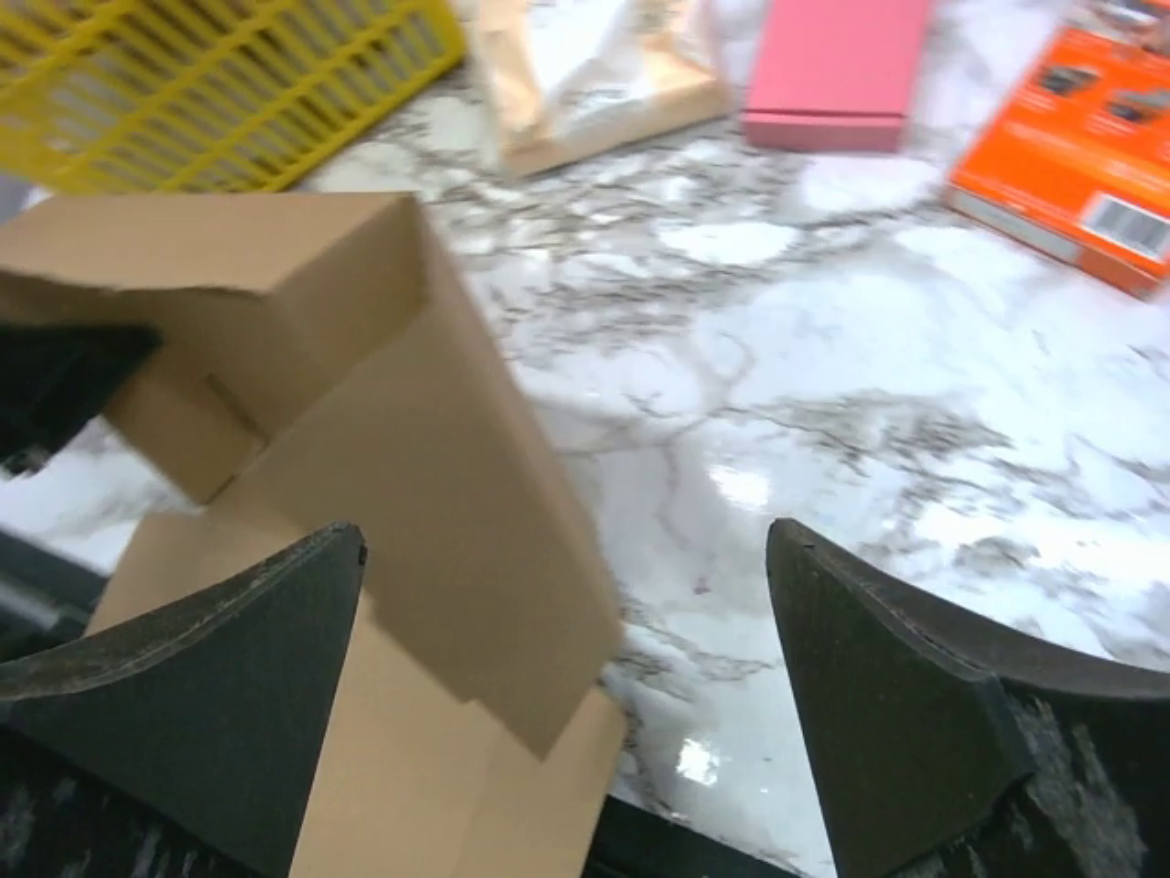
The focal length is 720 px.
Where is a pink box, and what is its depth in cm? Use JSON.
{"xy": [834, 72], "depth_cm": 36.1}
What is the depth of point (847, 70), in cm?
35.9
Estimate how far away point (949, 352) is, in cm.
33.6
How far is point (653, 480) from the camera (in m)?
0.374
